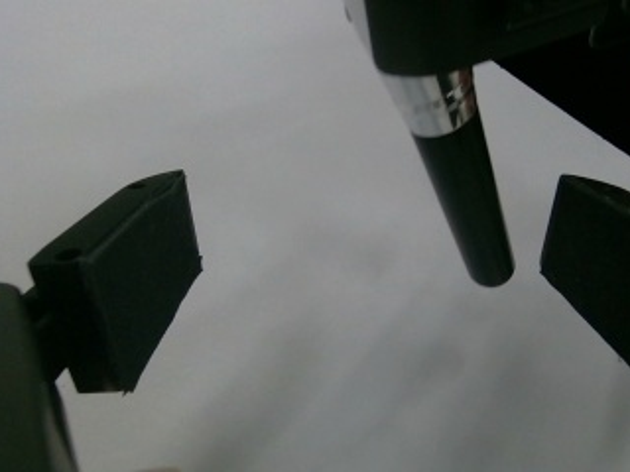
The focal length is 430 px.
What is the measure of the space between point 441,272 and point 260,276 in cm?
10.2

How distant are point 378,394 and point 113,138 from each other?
0.178m

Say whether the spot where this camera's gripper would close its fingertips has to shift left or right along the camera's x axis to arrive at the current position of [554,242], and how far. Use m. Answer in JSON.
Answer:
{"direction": "right", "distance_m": 0.042}

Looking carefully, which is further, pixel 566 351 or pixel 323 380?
pixel 566 351

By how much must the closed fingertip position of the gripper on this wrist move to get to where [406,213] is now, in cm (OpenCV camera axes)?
(4.3, -0.9, 14.8)

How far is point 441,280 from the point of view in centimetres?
23.1

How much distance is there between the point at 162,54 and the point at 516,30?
25.8 centimetres

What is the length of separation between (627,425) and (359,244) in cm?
16.8

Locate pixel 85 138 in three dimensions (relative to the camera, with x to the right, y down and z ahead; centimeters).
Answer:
(-11.1, -4.8, 21.7)

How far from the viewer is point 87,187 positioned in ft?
0.654

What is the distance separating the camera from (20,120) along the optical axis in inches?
8.34

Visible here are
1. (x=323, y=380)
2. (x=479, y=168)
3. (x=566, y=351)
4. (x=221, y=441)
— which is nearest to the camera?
(x=479, y=168)

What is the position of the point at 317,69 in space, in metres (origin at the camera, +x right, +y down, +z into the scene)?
(0.003, -0.125, 0.323)

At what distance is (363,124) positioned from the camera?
297 millimetres

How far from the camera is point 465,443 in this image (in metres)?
0.177

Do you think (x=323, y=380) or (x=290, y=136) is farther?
(x=290, y=136)

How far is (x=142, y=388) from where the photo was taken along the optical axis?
15.6cm

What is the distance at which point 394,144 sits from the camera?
295 mm

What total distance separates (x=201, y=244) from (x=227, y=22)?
0.206 metres

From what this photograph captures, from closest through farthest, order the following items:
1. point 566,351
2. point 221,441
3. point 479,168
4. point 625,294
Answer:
1. point 625,294
2. point 479,168
3. point 221,441
4. point 566,351

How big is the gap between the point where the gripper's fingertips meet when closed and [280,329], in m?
0.094

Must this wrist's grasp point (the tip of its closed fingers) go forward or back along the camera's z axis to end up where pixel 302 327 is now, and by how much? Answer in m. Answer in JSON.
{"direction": "forward", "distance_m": 0.082}

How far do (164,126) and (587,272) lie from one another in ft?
0.709

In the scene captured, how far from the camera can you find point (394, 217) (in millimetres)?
249

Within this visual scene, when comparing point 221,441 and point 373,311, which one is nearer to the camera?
point 221,441

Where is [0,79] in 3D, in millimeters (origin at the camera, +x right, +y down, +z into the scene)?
(-156, -78, 225)

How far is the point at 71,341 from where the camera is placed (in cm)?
6.5
